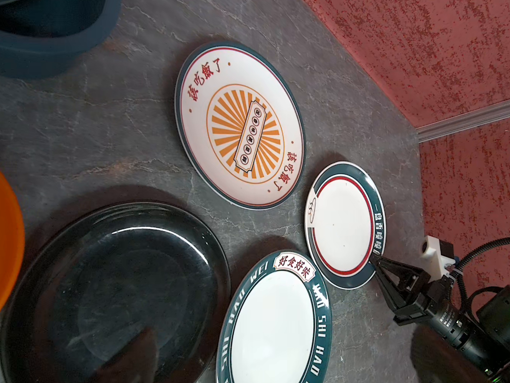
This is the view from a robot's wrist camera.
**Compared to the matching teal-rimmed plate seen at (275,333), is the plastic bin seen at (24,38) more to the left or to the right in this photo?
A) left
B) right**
A)

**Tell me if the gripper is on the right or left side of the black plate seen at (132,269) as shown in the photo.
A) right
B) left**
A)

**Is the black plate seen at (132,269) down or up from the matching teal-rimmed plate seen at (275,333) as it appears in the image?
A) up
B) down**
A)

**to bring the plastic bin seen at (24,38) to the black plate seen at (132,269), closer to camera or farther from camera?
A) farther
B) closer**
A)

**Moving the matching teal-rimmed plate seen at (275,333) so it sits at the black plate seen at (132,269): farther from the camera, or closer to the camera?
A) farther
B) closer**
B)

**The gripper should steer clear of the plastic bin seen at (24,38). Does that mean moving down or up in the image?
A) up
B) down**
B)

